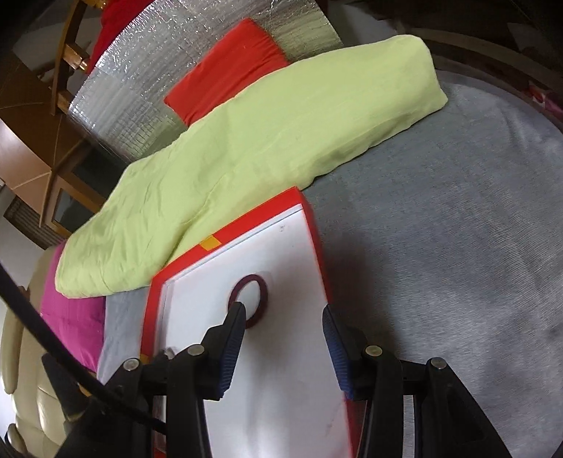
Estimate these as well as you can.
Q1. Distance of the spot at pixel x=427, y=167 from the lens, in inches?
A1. 7.2

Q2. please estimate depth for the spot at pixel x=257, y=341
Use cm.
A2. 17.5

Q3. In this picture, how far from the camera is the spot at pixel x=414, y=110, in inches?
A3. 7.7

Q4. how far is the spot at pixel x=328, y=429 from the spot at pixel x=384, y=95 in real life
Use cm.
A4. 29.7

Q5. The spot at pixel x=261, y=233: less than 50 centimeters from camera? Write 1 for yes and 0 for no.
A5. 1

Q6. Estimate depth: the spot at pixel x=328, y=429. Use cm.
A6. 10.5

